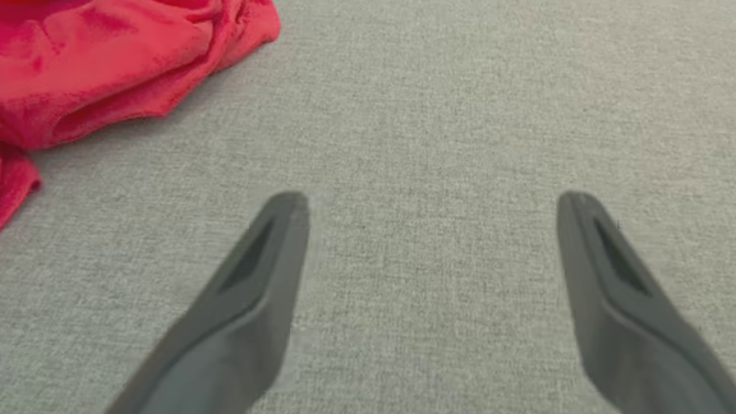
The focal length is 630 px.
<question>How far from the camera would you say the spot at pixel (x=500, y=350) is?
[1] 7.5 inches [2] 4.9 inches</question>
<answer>1</answer>
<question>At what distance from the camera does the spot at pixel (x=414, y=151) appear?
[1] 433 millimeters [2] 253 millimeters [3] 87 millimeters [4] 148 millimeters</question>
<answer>2</answer>
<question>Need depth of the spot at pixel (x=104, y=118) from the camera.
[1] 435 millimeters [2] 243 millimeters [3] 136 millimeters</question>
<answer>2</answer>
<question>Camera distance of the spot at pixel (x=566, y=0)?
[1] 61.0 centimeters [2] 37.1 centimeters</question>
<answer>2</answer>
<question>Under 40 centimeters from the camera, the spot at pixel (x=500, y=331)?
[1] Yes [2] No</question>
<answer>1</answer>
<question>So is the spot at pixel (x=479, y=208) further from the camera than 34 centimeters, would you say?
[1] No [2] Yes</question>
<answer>1</answer>
